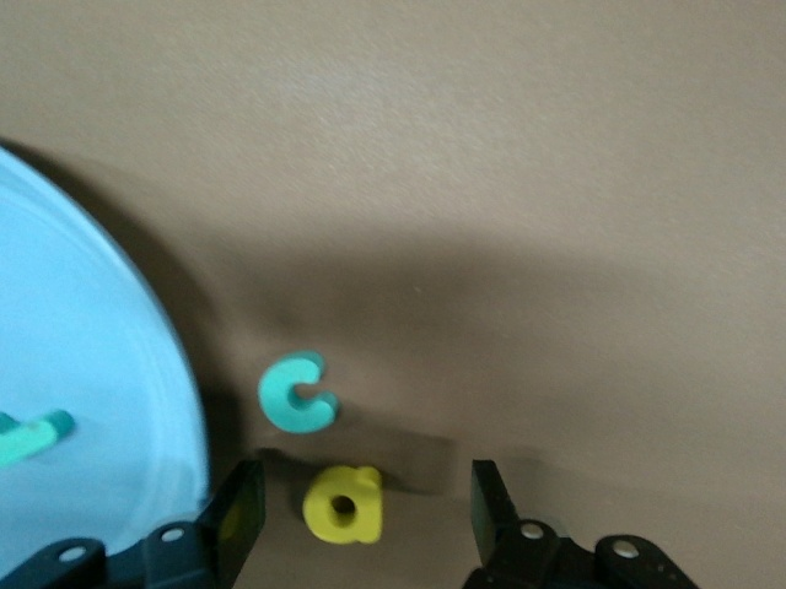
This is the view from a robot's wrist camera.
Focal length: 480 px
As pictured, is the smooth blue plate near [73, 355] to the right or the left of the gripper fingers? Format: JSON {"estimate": "left"}
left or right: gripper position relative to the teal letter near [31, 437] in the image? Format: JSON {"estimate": "right"}
